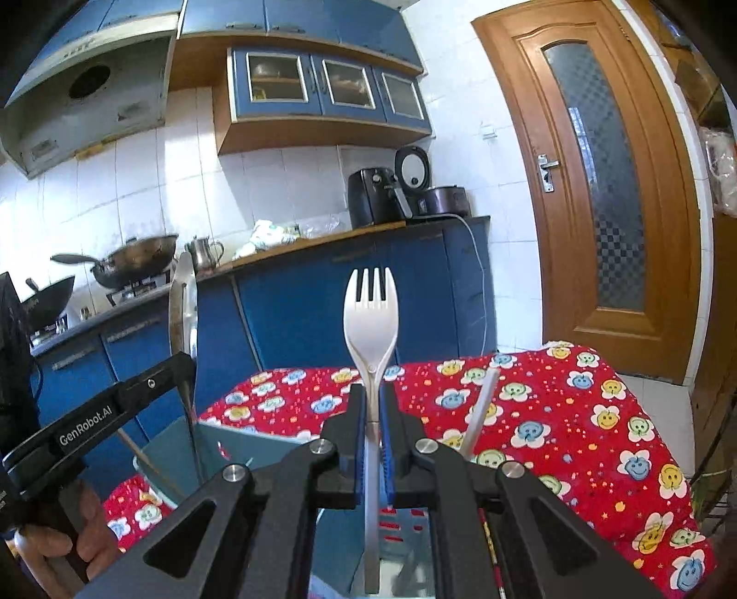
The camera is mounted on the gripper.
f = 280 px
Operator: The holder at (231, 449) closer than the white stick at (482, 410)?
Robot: No.
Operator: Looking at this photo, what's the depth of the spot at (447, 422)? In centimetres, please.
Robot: About 26.7 centimetres.
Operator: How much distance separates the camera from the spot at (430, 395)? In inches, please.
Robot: About 12.7 inches.
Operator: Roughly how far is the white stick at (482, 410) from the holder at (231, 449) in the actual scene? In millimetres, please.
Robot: About 154 millimetres.
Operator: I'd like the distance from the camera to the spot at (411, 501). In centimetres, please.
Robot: About 6.6 centimetres.
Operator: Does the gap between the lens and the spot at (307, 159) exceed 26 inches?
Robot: Yes.
